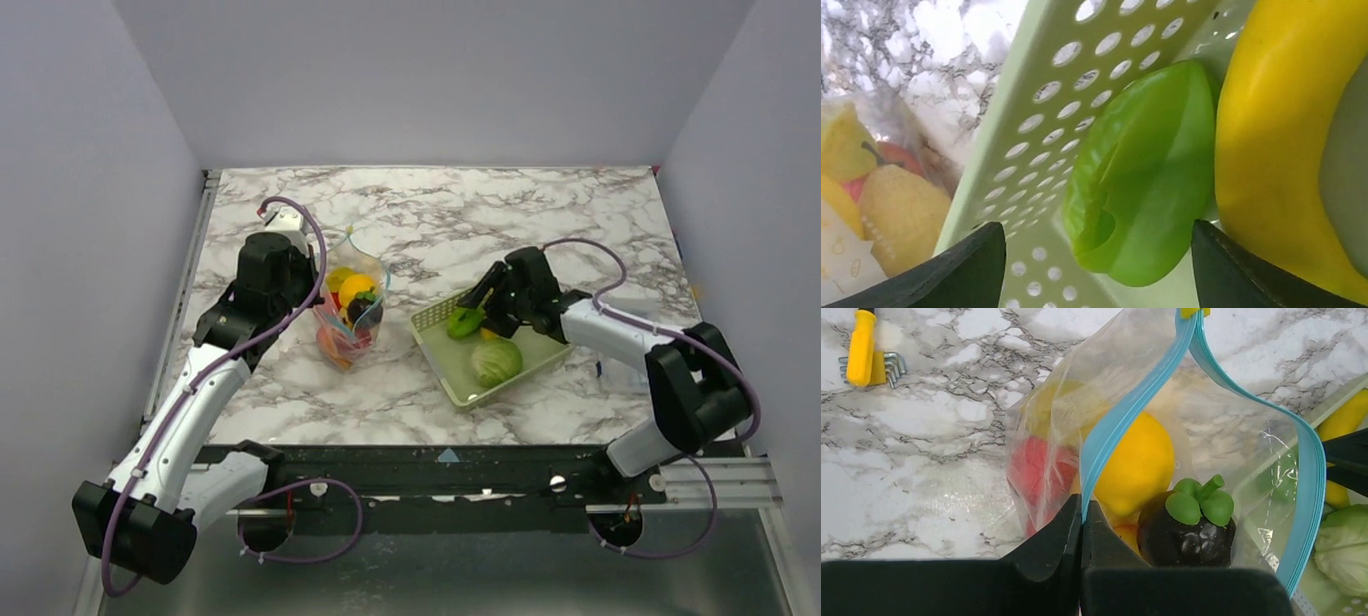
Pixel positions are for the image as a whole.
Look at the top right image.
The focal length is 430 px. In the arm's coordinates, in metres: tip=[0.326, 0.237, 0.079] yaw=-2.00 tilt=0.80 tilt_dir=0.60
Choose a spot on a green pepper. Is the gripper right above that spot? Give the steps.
Green pepper: at (1140, 177)
Going straight down, the gripper lands at: (1117, 217)
Gap right in the image: about 0.006 m
Gap up in the image: about 0.016 m
Image right, in the arm's axes = (cos(yaw), sin(yaw)) = (cos(-2.00), sin(-2.00)) = (-0.416, -0.909)
Image up, in the arm's axes = (-sin(yaw), cos(yaw)) = (0.909, -0.416)
Move = gap right * image right + gap up * image up = 0.006 * (-0.416, -0.909) + 0.016 * (0.909, -0.416) = (0.012, -0.012) m
Target = tip + move = (0.326, 0.237) + (0.012, -0.012) = (0.338, 0.225) m
Distance to move = sqrt(0.012^2 + (-0.012)^2) = 0.017 m
Lined up (within 0.02 m)? 0.017 < 0.02, so yes
